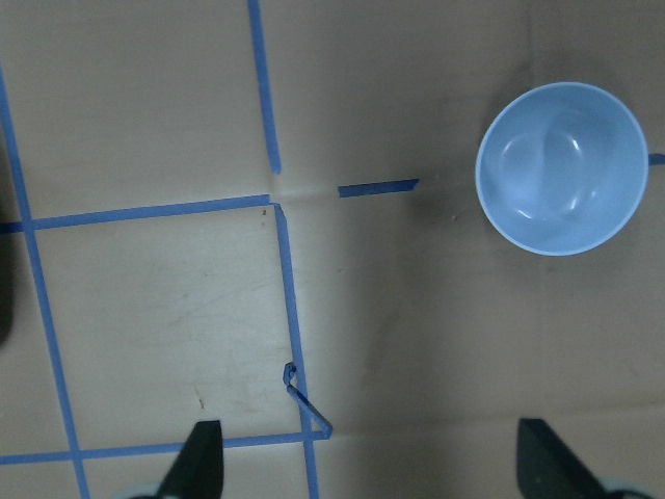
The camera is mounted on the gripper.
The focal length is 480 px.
I want to know how far the spot at pixel [572, 425] is from the spot at pixel [264, 454]. Use centimeters. Roughly is fine. 31 centimetres
In this picture, how far from the camera is the spot at pixel [572, 425]? Use centimeters. Roughly is fine. 47 centimetres
Ranking the spot at pixel [264, 454] and the spot at pixel [230, 45] by distance from the camera, which comes out farther? The spot at pixel [264, 454]
Work out how far the spot at pixel [324, 211] is from the camera's viewpoint. Use centimeters. Roughly is fine. 44 centimetres
Tell me how far into the scene the spot at pixel [488, 60] sits, measured from the camera. Use centimeters. Roughly is fine. 42 centimetres
If you measured straight from the spot at pixel [488, 60] to the spot at pixel [324, 211] with a ruler, what would you get? Use centimeters. Roughly is fine. 20 centimetres
